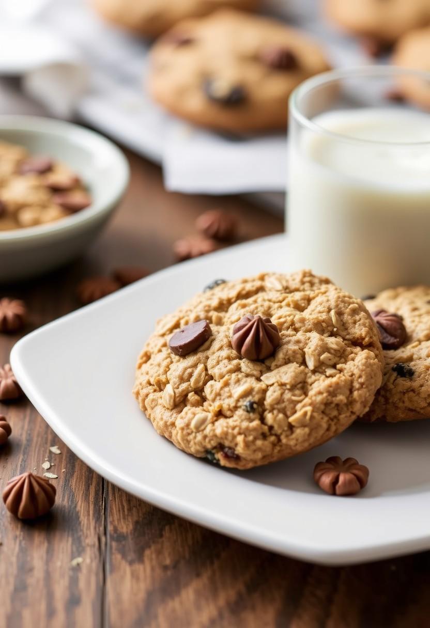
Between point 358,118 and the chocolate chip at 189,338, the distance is 13.4 cm.
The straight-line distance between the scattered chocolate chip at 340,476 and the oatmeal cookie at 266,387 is 3.4 cm.
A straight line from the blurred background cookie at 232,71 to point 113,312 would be 21.5 cm long.
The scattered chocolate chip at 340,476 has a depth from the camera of 34.5 cm.
